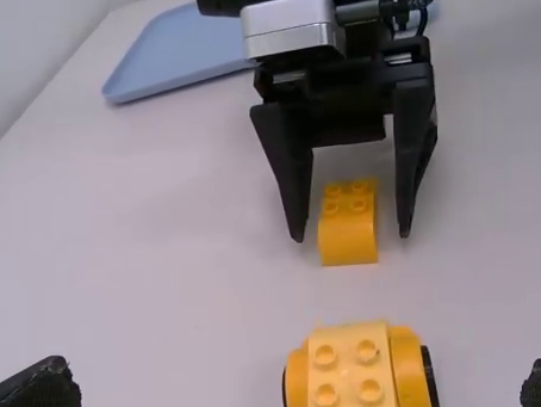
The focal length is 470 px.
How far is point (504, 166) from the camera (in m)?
0.283
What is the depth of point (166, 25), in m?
0.673
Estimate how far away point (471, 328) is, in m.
0.214
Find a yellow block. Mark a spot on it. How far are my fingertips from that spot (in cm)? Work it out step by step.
Where the fingertips would meet: at (297, 384), depth ≈ 9.5 cm
Yellow block: at (347, 220), depth ≈ 25.5 cm
Ahead = object depth − fingertip depth = 25.5 − 9.5 = 16.0 cm
Right of the fingertips ≈ 2.8 cm
Down from the fingertips ≈ -3.2 cm
Total distance = √(ahead² + right² + down²) = √(16.0² + 2.8² + (-3.2)²) = 16.6 cm
